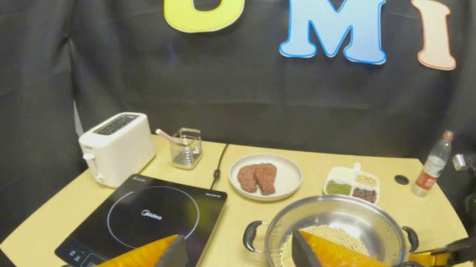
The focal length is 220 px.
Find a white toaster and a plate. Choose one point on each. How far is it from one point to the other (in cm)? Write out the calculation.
White toaster: at (116, 143), depth ≈ 54.8 cm
Plate: at (288, 174), depth ≈ 64.1 cm
Difference across the image ≈ 50.0 cm
Depth difference = 64.1 − 54.8 = 9.3 cm
Straight-line distance = √(difference across the image² + depth difference²) = √(50.0² + 9.3²) = 50.9 cm
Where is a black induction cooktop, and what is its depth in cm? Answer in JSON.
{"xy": [153, 209], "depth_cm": 43.9}
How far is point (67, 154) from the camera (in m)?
0.78
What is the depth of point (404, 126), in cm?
69.3
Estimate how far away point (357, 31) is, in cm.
61.0
